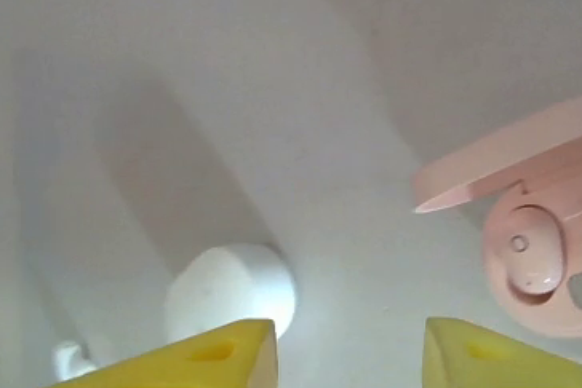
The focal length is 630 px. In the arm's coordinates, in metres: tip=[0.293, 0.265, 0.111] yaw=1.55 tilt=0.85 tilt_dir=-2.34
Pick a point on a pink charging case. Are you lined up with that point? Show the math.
Pink charging case: at (554, 174)
Spot straight below the gripper: (557, 282)
Error right in the picture: about -0.002 m
Error up in the picture: about 0.027 m
Picture right, in the arm's axes = (cos(yaw), sin(yaw)) = (cos(1.55), sin(1.55)) = (0.021, 1.000)
Picture up, in the arm's axes = (-sin(yaw), cos(yaw)) = (-1.000, 0.021)
Move = error right * picture right + error up * picture up = -0.002 * (0.021, 1.000) + 0.027 * (-1.000, 0.021) = (-0.027, -0.001) m
New position = tip + move = (0.293, 0.265) + (-0.027, -0.001) = (0.266, 0.264) m
Length of the move = sqrt((-0.027)^2 + (-0.001)^2) = 0.027 m
Lined up (within 0.02 m)? 0.027 >= 0.02, so no
